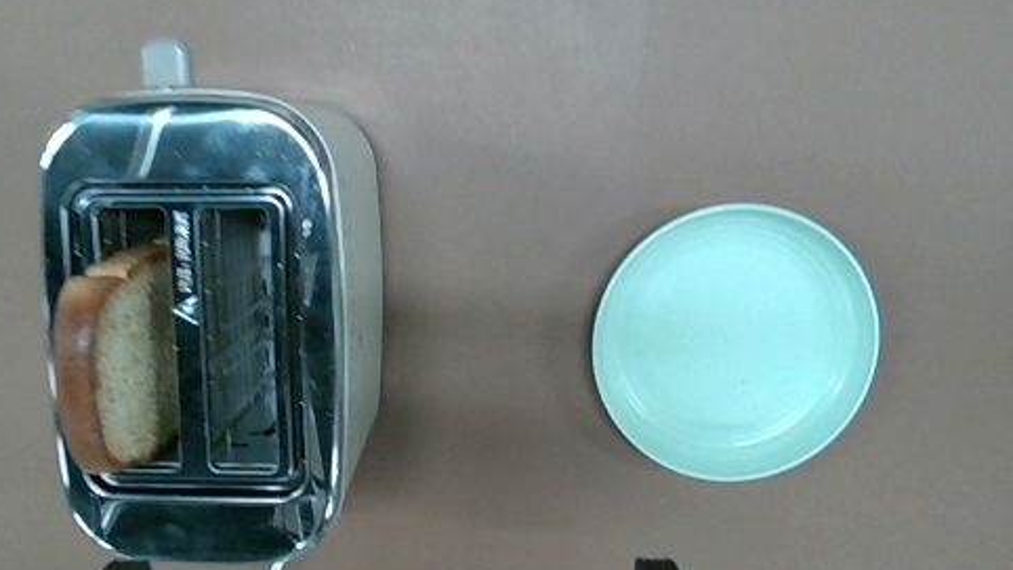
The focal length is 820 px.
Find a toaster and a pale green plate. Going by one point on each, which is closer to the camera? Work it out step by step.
Toaster: pixel (257, 194), depth ~ 39.8 cm
Pale green plate: pixel (738, 322), depth ~ 57.8 cm
Compare the depths: 39.8 < 57.8
Closer: toaster
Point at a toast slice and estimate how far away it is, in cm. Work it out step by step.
Pixel: (112, 316)
Edge pixels: (108, 260), (122, 468)
Size in the image = sqrt((122 - 108)**2 + (468 - 260)**2) = 208 px
Actual size ~ 10.1 cm
Depth = focal length * actual size / size in the image = 820 * 10.1 / 208 = 39.8 cm
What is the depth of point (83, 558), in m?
0.637
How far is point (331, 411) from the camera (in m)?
0.421
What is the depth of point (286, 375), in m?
0.414
